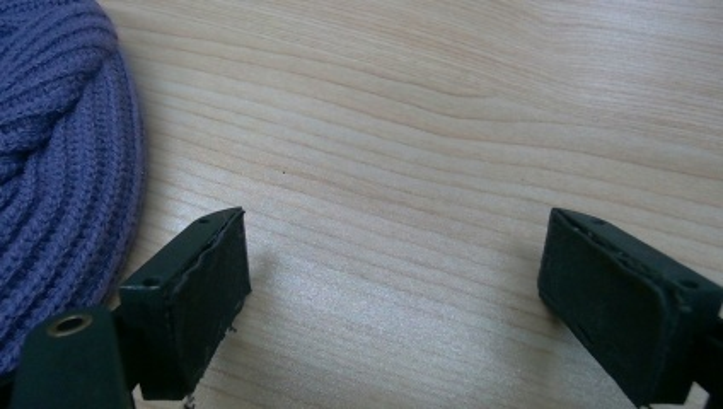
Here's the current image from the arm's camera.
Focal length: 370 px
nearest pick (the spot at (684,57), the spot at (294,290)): the spot at (294,290)
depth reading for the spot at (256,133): 12cm
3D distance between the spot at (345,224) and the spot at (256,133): 4cm
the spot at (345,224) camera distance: 11cm
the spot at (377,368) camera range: 9cm
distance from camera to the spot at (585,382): 9cm
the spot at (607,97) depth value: 13cm
